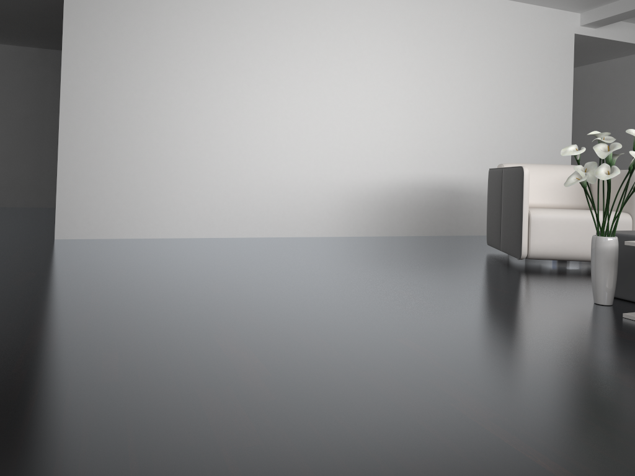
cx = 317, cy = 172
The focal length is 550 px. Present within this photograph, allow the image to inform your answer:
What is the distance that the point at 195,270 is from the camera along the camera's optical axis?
3.04m

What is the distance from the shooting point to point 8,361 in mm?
1504

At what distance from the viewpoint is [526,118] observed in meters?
5.89

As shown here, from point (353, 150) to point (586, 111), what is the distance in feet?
14.1

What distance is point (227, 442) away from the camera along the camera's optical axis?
3.57 ft

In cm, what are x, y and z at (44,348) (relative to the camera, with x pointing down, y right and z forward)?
(52, -81, 162)

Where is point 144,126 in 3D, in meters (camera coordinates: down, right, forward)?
(-0.37, -1.41, 4.46)

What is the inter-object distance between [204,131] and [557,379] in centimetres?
364

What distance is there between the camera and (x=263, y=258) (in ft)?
11.8

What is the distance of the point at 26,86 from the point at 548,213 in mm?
7131

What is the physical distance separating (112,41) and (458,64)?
331cm

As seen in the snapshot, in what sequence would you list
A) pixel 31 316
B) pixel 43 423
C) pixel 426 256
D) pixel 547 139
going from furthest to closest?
pixel 547 139 → pixel 426 256 → pixel 31 316 → pixel 43 423

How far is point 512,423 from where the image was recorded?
47.8 inches

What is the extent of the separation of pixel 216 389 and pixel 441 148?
4.48m

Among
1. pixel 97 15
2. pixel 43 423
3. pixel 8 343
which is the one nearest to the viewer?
pixel 43 423

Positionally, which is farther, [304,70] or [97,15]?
[304,70]

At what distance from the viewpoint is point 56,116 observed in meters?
7.84

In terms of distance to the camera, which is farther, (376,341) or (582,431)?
(376,341)

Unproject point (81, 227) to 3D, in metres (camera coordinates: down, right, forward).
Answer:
(0.43, -1.85, 4.28)

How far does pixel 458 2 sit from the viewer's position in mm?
5572

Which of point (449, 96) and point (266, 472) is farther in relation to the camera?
point (449, 96)

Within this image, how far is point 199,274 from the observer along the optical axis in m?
2.91

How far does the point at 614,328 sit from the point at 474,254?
6.77 feet
